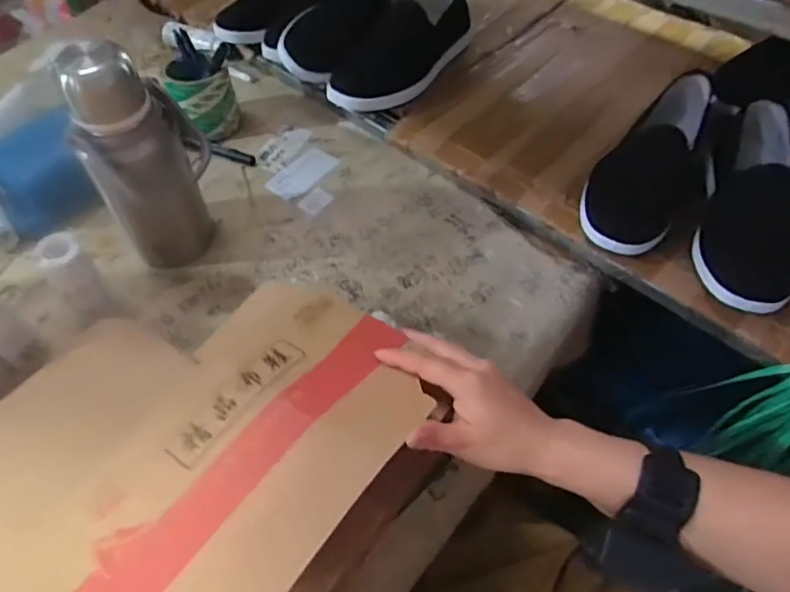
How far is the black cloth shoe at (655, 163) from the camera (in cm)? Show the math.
Edges: (707, 75), (591, 243)
True span across the view: about 23.0 cm
Span in the image = sqrt((707 - 591)^2 + (243 - 75)^2) = 204 px
Focal length: about 550 px
Distance from the camera = focal length * true span / span in the image = 550 * 23.0 / 204 = 62.0 cm
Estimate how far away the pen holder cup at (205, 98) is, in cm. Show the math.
Edges: (164, 89), (235, 89)
True span across the view: about 9.7 cm
Span in the image = 235 - 164 = 71 px
Distance from the camera = focal length * true span / span in the image = 550 * 9.7 / 71 = 75.1 cm
